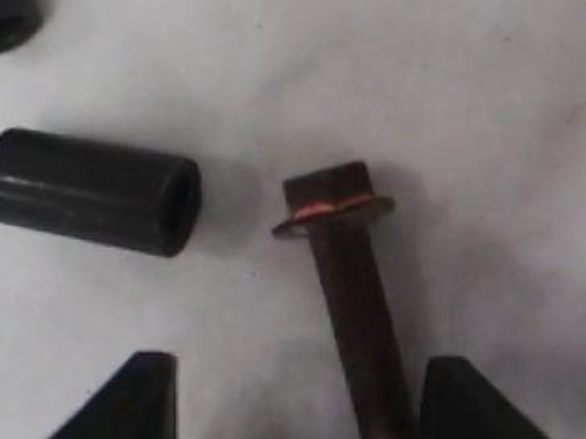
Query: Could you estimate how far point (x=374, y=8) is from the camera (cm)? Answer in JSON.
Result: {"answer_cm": 13.8}
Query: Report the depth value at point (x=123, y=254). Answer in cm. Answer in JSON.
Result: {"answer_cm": 14.8}
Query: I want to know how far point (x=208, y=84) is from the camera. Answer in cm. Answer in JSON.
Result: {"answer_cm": 14.4}
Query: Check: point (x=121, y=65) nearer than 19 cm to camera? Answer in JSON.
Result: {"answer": true}
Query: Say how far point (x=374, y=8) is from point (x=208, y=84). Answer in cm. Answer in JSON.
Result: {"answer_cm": 3.3}
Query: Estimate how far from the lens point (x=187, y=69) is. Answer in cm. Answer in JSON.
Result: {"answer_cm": 14.5}
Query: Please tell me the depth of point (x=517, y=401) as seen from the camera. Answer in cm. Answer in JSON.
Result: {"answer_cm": 13.3}
